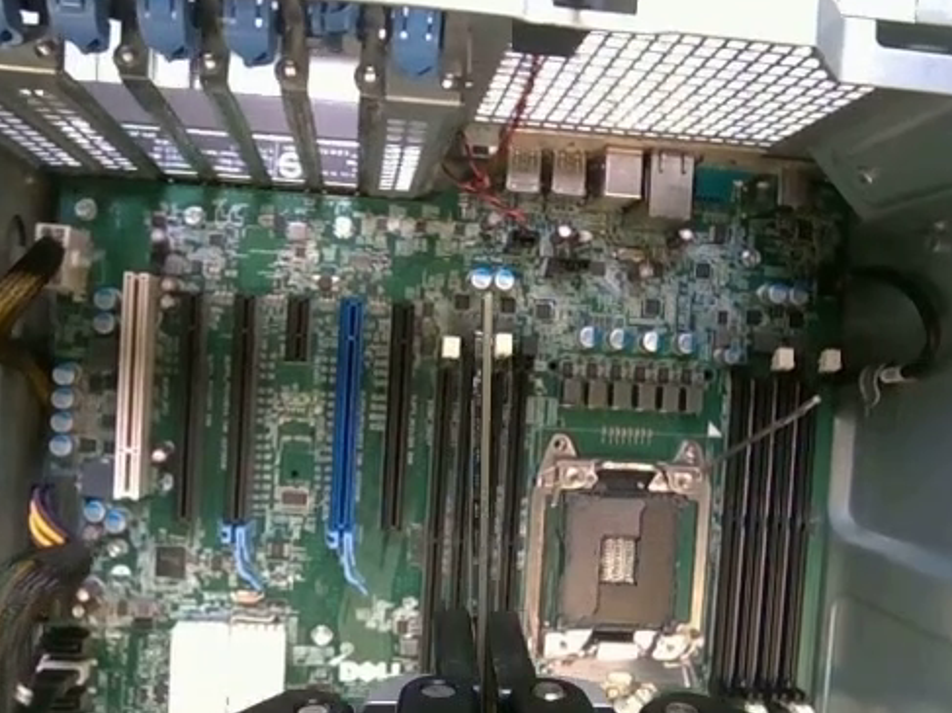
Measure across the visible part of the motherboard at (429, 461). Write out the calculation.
Real size ≈ 27.4 cm
Edge pixels: (51, 477), (723, 450)
Size in pixels = sqrt((723 - 51)^2 + (477 - 450)^2) = 673 px
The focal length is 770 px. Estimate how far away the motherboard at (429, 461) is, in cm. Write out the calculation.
Distance from the camera = focal length * real size / size in pixels = 770 * 27.4 / 673 = 31.3 cm
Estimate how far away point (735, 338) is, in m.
0.322
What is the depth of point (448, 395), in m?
0.309
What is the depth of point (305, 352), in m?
0.300
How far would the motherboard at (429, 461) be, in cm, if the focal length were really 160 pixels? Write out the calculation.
Distance from the camera = focal length * real size / size in pixels = 160 * 27.4 / 673 = 6.5 cm
